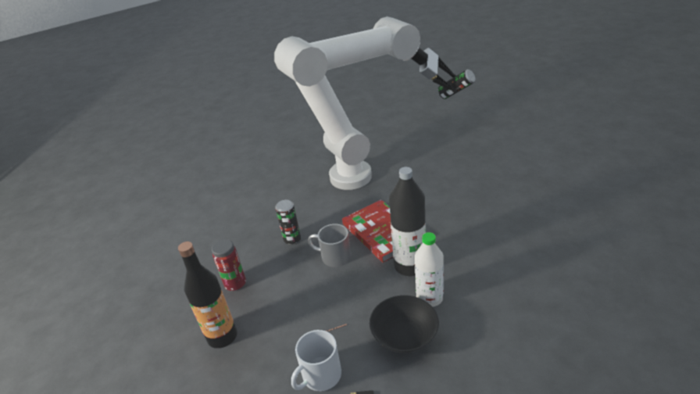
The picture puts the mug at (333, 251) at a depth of 1.35 m.
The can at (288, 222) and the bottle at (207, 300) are 0.38 m apart.
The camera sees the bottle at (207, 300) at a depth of 1.11 m.
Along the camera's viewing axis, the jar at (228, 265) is 1.29 m out.
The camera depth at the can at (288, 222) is 1.42 m.
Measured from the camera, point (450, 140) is 1.85 m away.
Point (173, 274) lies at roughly 1.43 m from the camera.
